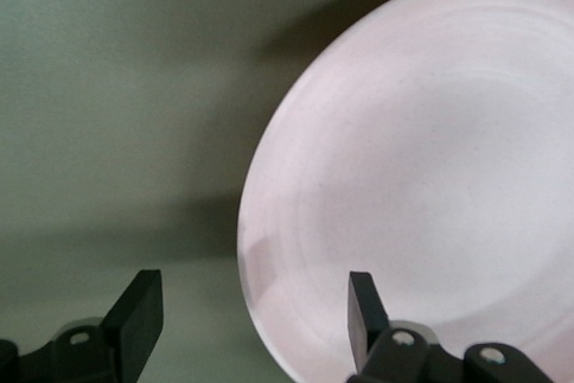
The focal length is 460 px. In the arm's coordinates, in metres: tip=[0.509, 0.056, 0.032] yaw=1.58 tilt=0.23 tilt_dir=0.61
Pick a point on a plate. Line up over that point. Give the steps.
Plate: pixel (461, 154)
Going straight down, the gripper lands at: (251, 291)
Offset right in the image: about 0.093 m
Offset up in the image: about 0.042 m
Image right, in the arm's axes = (cos(yaw), sin(yaw)) = (cos(1.58), sin(1.58)) = (-0.009, 1.000)
Image up, in the arm's axes = (-sin(yaw), cos(yaw)) = (-1.000, -0.009)
Move = offset right * image right + offset up * image up = 0.093 * (-0.009, 1.000) + 0.042 * (-1.000, -0.009) = (-0.043, 0.093) m
New position = tip + move = (0.509, 0.056) + (-0.043, 0.093) = (0.466, 0.149) m
Length of the move = sqrt((-0.043)^2 + 0.093^2) = 0.102 m
Lined up before moving (within 0.02 m)? 0.102 >= 0.02, so no
